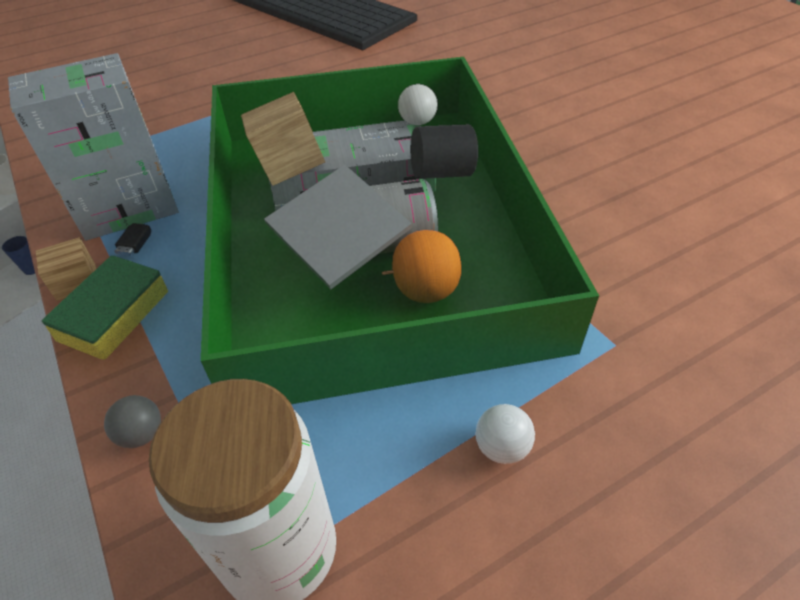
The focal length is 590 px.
The distance between the lens and the ball at column 505, row 434 is 41.5 cm.
The distance from the ball at column 505, row 434 to the box at column 93, row 144 is 45.8 cm.
From where the picture was taken, the surface at column 561, row 312 is about 45.9 cm away.
